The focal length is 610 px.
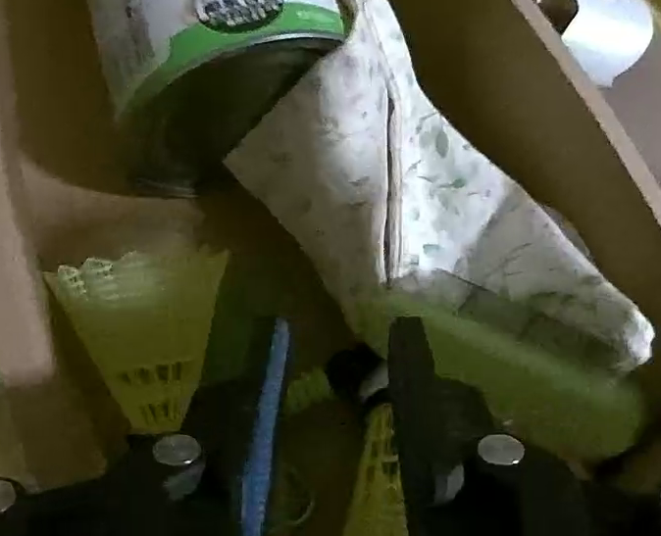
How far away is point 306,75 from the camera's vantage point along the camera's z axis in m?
0.194

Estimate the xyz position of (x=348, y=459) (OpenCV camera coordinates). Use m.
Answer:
(0.007, 0.074, 0.228)

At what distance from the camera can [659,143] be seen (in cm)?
75.0

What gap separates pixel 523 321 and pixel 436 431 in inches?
5.28

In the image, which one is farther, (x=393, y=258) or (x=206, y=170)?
(x=206, y=170)

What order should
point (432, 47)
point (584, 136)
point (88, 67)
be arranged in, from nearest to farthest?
point (584, 136), point (88, 67), point (432, 47)

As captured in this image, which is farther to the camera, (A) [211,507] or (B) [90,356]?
(B) [90,356]

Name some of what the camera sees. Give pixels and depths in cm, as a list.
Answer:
- floral cloth pouch (420, 177): 21.1 cm

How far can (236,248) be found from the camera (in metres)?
0.248

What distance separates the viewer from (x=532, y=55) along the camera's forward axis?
0.243 metres

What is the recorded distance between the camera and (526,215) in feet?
0.716

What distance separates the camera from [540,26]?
0.240m

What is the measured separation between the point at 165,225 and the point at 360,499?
13.1 centimetres

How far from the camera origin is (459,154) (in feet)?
0.715

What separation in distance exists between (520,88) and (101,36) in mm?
179

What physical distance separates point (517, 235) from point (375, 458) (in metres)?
0.096

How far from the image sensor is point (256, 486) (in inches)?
3.30

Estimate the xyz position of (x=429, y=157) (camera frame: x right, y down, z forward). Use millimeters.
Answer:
(36, -39, 214)
